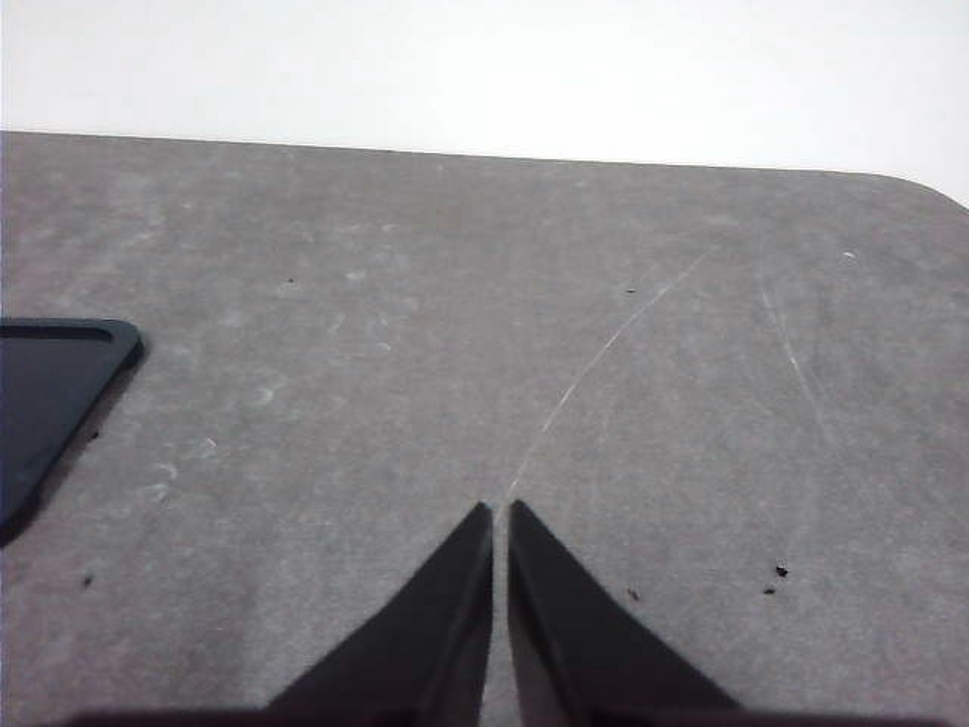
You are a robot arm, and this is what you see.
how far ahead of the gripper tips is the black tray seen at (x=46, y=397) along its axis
Approx. 18.9cm.

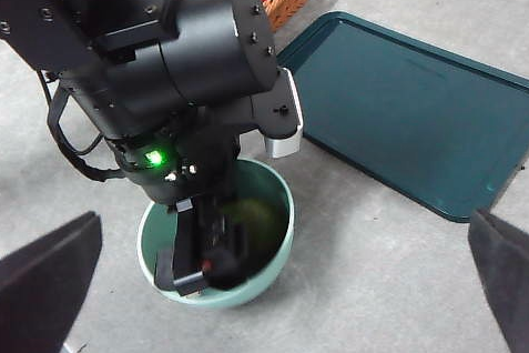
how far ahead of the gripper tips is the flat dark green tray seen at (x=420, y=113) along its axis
Approx. 33.0cm.

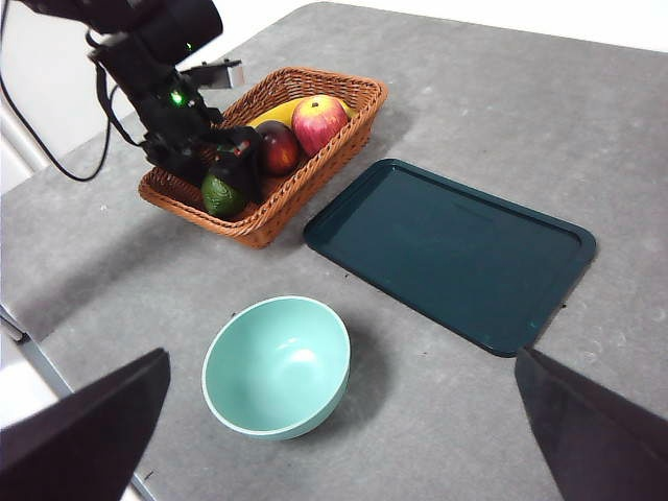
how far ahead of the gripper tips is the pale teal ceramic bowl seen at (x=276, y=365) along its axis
Approx. 25.3cm.

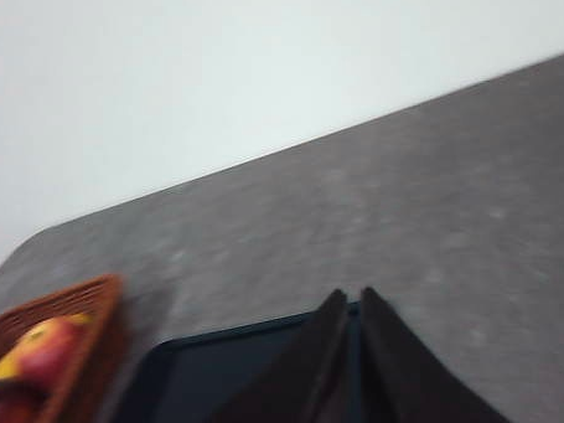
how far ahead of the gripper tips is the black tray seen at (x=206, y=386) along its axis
Approx. 29.0cm.

